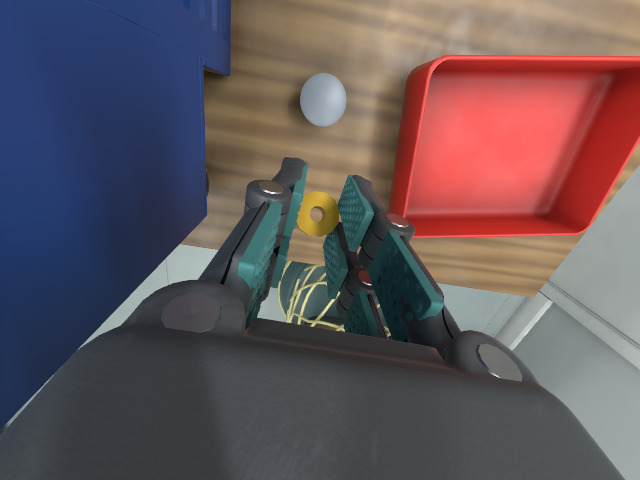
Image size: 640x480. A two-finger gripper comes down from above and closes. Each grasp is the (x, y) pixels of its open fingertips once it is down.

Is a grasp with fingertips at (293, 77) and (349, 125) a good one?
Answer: Yes

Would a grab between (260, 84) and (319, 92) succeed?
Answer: No

